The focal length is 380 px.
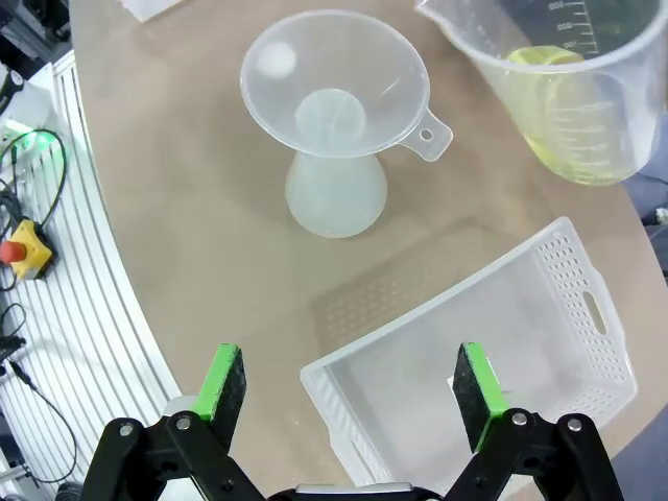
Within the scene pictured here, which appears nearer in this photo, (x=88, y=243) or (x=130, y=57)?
(x=130, y=57)

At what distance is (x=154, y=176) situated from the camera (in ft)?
1.34

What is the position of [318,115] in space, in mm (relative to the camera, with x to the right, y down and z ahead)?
(-11, -89, 228)

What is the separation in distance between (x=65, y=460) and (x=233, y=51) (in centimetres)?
73.9

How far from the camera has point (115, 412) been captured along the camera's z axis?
1.649 feet

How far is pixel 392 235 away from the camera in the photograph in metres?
0.39

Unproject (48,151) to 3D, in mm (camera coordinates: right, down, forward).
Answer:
(-560, -204, 565)

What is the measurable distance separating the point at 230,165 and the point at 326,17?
0.25m

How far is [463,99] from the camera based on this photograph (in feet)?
1.34

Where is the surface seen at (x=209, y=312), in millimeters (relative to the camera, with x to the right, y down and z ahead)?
(-135, 60, 385)

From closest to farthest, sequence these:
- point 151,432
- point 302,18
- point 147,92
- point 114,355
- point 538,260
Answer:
point 151,432 < point 302,18 < point 538,260 < point 147,92 < point 114,355

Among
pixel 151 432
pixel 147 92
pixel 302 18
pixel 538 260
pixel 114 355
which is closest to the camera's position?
pixel 151 432

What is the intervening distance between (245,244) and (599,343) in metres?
0.40

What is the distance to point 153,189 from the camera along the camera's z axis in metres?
0.41

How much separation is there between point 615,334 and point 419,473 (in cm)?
25.3

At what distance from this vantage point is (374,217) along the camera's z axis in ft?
1.23

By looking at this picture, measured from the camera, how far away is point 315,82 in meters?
0.22

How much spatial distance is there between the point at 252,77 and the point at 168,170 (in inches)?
10.78

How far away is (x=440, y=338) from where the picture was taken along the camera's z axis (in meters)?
0.38

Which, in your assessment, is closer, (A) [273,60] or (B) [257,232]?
(A) [273,60]

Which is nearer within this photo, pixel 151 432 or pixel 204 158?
pixel 151 432

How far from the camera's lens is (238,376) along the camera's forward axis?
0.13 meters

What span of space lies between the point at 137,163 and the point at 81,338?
32.9cm
